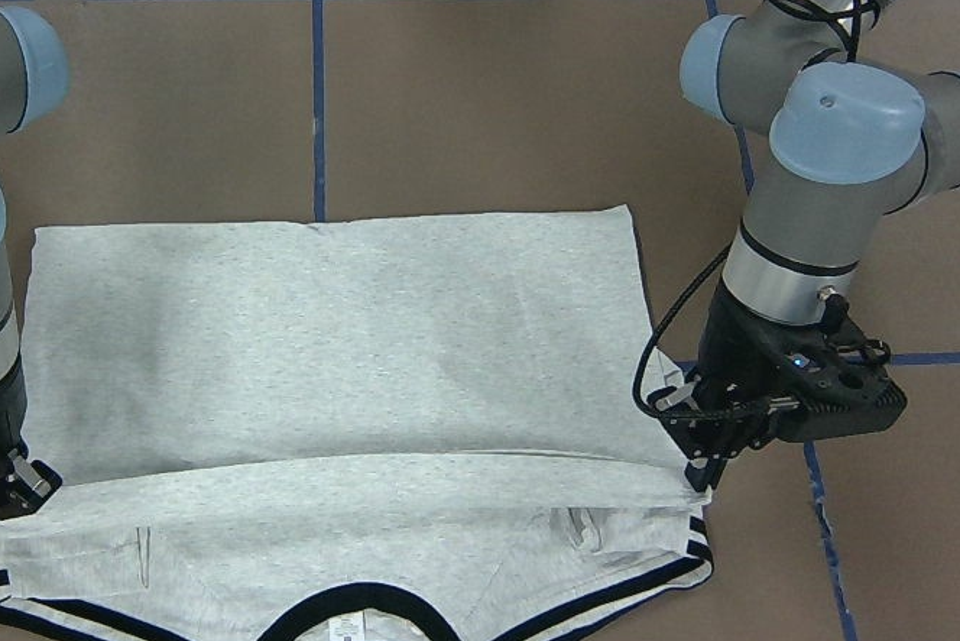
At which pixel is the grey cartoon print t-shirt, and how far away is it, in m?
(405, 459), 0.762 m
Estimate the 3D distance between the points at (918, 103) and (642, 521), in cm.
37.5
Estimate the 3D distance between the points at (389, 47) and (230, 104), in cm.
16.5
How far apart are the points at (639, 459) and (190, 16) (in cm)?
58.8
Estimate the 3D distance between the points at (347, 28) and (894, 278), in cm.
55.7
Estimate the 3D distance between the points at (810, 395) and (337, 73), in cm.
54.3
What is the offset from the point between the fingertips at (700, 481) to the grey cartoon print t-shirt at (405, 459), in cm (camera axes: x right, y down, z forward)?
-22.6, -1.7, -0.3
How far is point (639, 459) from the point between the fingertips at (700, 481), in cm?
4.7
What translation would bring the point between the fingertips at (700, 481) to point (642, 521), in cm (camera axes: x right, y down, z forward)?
-4.3, 3.3, 0.7
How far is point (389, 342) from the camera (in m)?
0.840
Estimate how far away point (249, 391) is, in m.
0.820
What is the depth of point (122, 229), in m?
0.872
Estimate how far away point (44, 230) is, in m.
0.877
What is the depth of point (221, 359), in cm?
82.8
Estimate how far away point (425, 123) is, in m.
0.943
